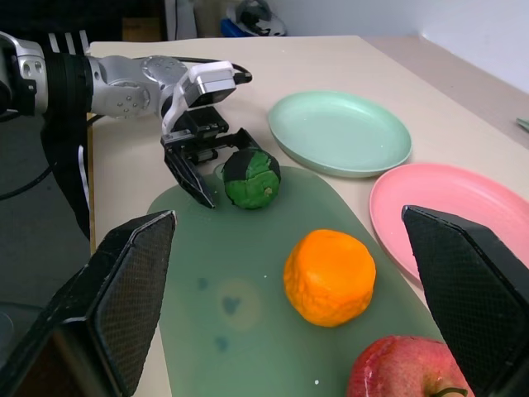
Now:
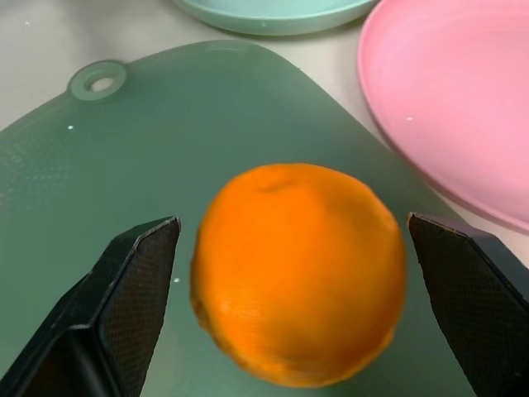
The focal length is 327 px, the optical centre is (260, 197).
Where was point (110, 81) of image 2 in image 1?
hidden
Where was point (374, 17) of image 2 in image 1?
[382, 178]
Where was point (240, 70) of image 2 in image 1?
[306, 186]
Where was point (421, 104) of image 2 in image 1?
[400, 228]
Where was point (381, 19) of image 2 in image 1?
[386, 180]
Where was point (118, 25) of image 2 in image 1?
hidden
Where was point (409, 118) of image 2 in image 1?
[391, 233]
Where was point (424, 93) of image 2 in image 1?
[402, 223]
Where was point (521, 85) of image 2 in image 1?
hidden
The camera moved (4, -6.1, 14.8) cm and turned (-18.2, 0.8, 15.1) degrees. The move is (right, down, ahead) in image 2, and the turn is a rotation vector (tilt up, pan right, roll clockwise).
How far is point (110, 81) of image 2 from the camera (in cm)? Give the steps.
In image 1: hidden, so can't triangulate
Estimated depth ≈ 20.9 cm
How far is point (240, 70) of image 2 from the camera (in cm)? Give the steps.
In image 1: (306, 186)
Lens distortion: small
Without the rotation = (306, 186) rotated by (18.2, -0.8, -15.1) degrees = (285, 66)
Parallax in x = 285 − 240 = 45 px
Pixels from centre = 285 − 260 = 25 px
Depth = (focal length × move right − pixels from centre × move ahead) / parallax = (327 × 4 − 25 × 14.8) / 45 = (1308 − 370) / 45 = 938 / 45 = 20.8 cm
